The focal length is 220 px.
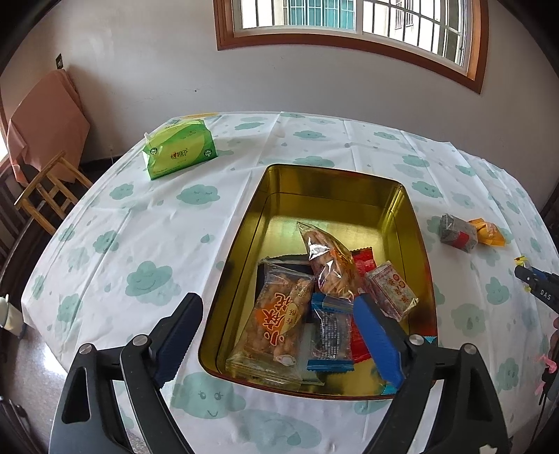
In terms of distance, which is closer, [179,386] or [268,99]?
[179,386]

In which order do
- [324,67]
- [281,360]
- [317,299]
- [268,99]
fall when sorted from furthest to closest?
[268,99]
[324,67]
[317,299]
[281,360]

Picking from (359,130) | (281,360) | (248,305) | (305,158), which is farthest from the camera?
(359,130)

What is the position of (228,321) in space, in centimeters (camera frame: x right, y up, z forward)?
(-4.4, -7.5, 17.7)

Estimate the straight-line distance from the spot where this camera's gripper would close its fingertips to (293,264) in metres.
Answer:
0.075

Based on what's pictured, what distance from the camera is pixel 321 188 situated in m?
0.274

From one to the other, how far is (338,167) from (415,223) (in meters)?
0.187

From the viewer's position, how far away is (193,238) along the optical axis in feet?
0.827

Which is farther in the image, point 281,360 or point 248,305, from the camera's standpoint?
point 248,305

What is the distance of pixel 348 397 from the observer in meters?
0.102

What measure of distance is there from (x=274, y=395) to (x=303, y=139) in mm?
428

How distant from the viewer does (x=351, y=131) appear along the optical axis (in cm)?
44.6

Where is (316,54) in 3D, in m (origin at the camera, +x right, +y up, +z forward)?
(0.193, 0.942, 0.797)

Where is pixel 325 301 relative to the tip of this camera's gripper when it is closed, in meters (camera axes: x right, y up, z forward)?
(0.037, -0.015, 0.031)

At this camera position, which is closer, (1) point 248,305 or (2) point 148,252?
(1) point 248,305

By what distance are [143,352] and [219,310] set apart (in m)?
0.096

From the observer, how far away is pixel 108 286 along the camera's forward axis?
206 millimetres

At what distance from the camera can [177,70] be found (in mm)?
934

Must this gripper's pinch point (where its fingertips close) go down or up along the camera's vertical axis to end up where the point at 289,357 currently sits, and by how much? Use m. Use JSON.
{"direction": "down", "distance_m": 0.049}

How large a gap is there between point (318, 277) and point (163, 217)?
0.231 m

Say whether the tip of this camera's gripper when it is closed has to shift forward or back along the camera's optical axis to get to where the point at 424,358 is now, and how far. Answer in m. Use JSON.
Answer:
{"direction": "back", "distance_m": 0.074}

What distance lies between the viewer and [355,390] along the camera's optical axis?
5.51 inches

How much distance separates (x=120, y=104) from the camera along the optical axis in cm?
111.7

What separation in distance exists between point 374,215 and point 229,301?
0.693 feet

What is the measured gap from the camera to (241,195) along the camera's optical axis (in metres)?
0.297

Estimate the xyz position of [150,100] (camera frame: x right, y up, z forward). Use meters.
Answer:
(-0.912, 0.979, 1.101)

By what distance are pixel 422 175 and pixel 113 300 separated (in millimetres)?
532
